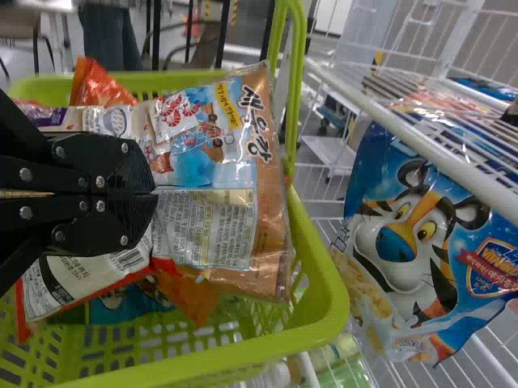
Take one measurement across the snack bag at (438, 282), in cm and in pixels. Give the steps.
Real size ≈ 21.3 cm
Edge pixels: (344, 212), (489, 320)
Size in the image = √((489 − 344)² + (320 − 212)²) = 181 px
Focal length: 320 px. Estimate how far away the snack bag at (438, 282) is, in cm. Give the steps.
Depth = focal length × real size ÷ size in the image = 320 × 21.3 ÷ 181 = 37.7 cm
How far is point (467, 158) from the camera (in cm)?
33.9
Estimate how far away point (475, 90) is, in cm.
44.2
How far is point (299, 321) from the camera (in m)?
0.320
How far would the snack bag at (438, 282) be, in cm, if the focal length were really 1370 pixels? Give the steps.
Depth = focal length × real size ÷ size in the image = 1370 × 21.3 ÷ 181 = 161.2 cm
